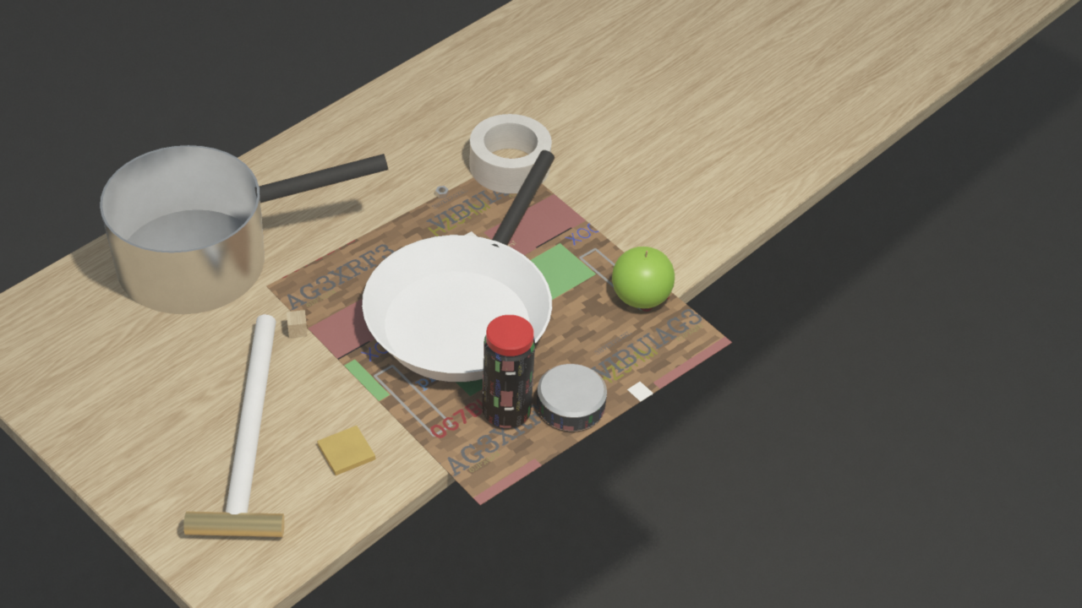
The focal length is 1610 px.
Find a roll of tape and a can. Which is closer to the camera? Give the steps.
Roll of tape: pixel (506, 138), depth ≈ 229.7 cm
Can: pixel (571, 397), depth ≈ 195.2 cm
Comparison: 195.2 < 229.7
Closer: can
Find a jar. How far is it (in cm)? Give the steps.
Position in the image: (508, 371)
Edges: (482, 370), (532, 371)
Size in the image = √((532 − 482)² + (371 − 370)²) = 50 px
Actual size ≈ 5.9 cm
Distance from the camera = focal length × actual size / size in the image = 1610 × 5.9 / 50 = 190.0 cm
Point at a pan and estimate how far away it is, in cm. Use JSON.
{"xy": [456, 294], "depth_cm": 210.4}
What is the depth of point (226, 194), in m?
2.162
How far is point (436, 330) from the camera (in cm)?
205.9
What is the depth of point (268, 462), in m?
1.910
